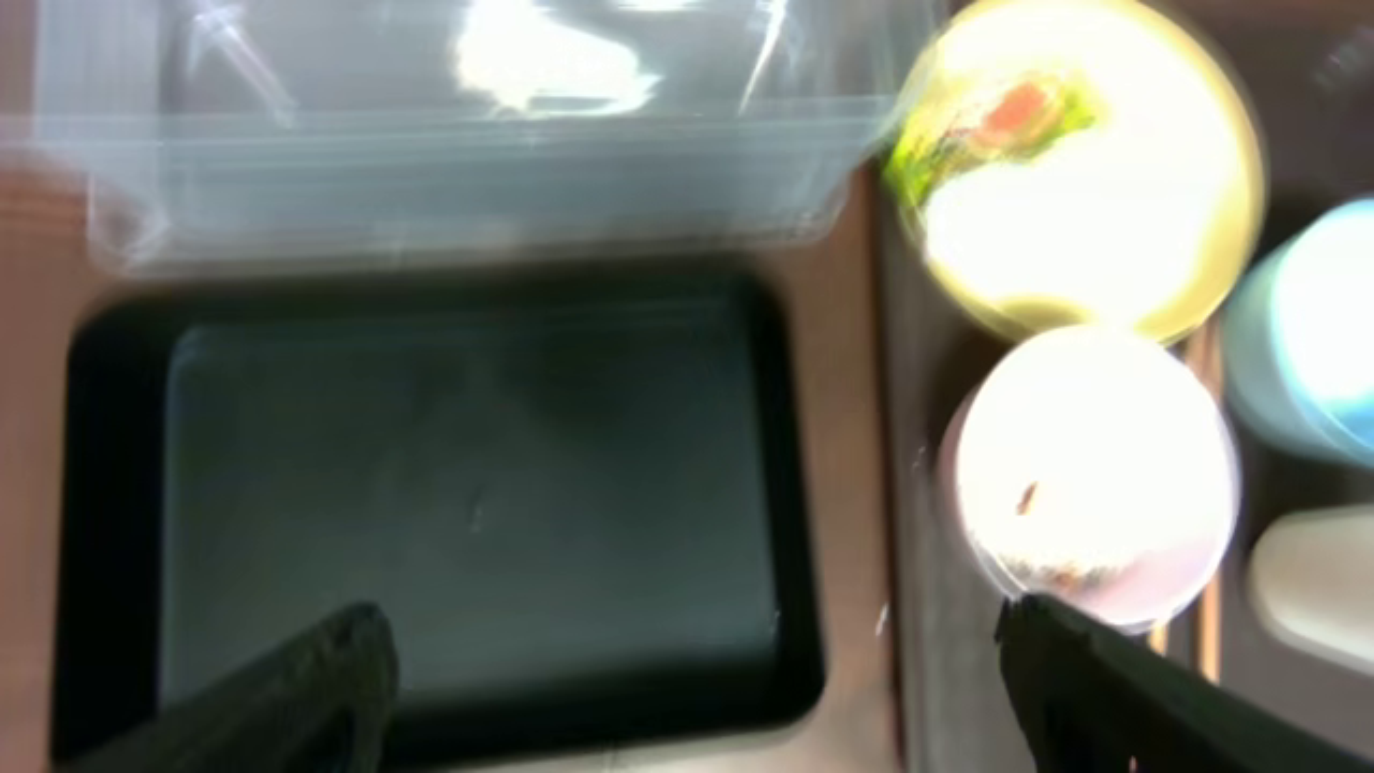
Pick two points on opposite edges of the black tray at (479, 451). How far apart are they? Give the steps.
True size ≈ 27.6 cm
Opposite edges: (62, 536), (802, 505)
Size in the image = √((802 - 62)² + (536 - 505)²) = 741 px
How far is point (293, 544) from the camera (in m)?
0.286
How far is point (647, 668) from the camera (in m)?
0.294
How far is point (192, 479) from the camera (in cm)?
28.6
